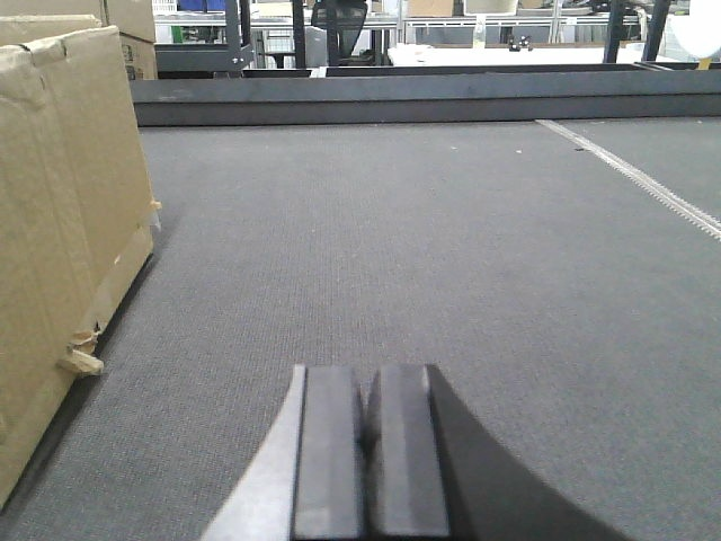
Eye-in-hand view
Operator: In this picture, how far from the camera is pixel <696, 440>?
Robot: The camera is 296 mm from pixel <696, 440>.
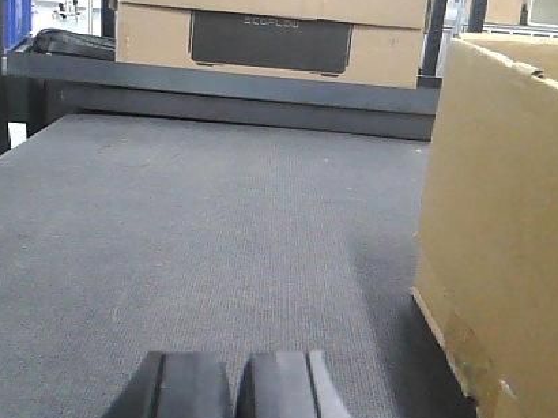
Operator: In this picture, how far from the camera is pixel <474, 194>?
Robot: The camera is 388 mm from pixel <474, 194>.
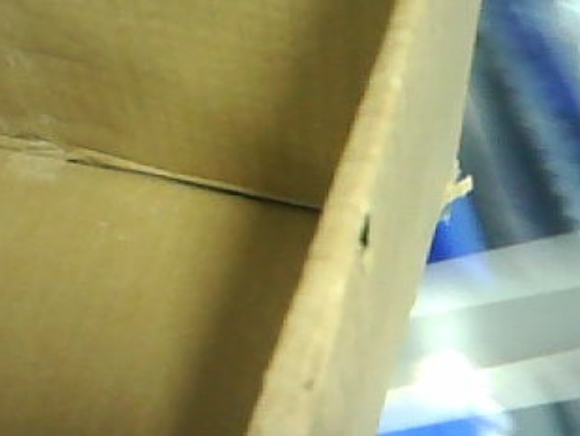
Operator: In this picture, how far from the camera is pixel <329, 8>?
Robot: The camera is 263 mm from pixel <329, 8>.
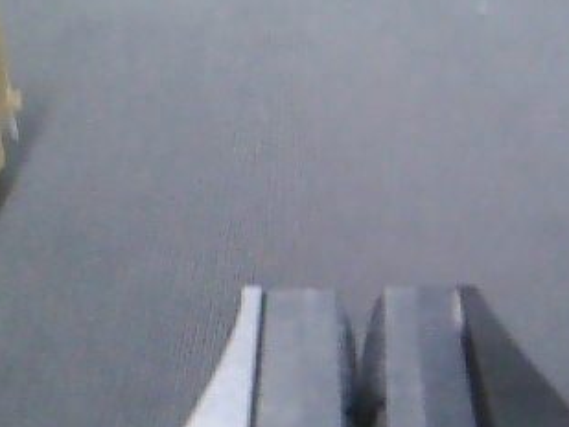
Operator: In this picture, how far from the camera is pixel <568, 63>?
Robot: The camera is 691 mm from pixel <568, 63>.
